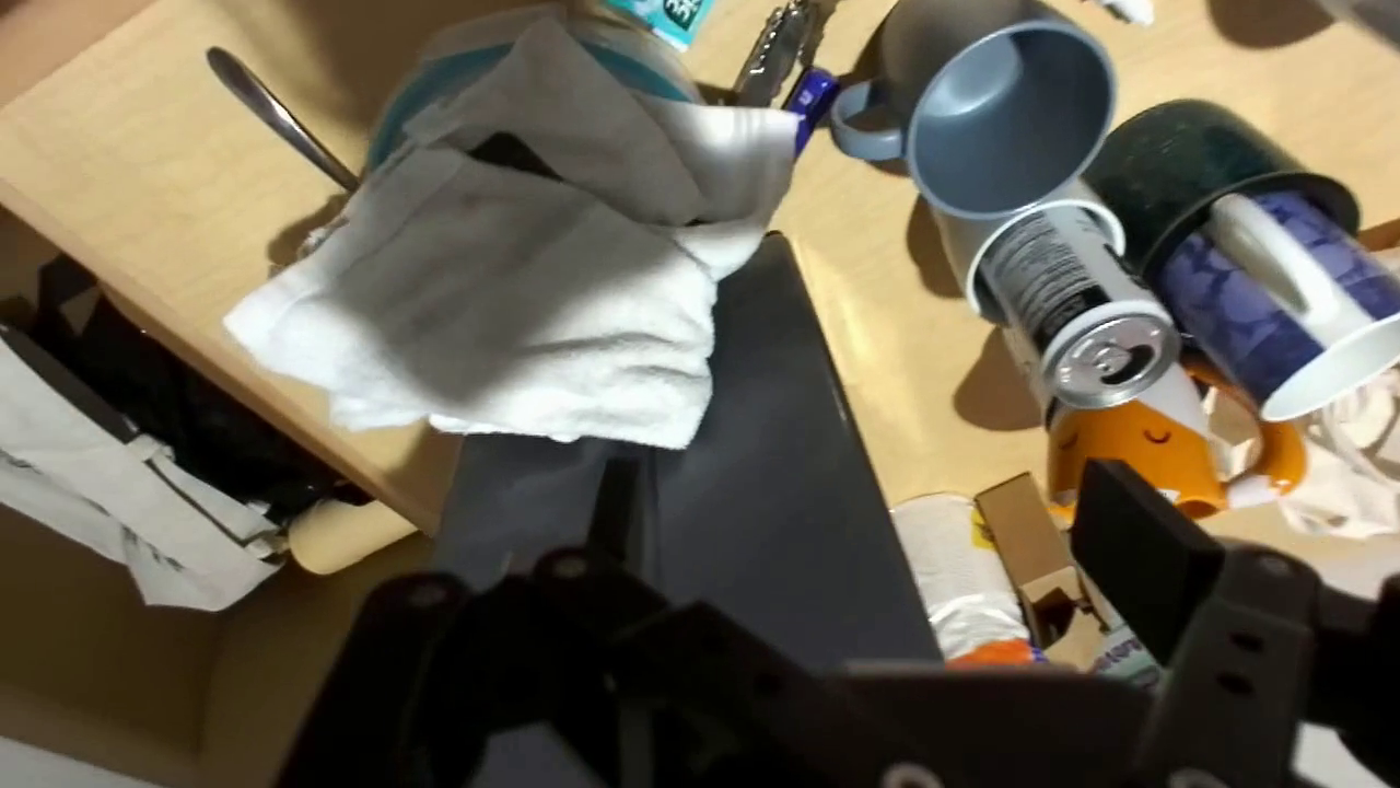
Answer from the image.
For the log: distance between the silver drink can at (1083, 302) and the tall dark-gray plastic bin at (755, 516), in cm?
17.3
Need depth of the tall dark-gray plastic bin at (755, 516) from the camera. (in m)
0.323
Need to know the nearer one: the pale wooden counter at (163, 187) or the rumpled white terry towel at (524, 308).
rumpled white terry towel
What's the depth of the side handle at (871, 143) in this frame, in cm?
35.6
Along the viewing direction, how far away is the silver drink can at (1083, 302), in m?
0.352
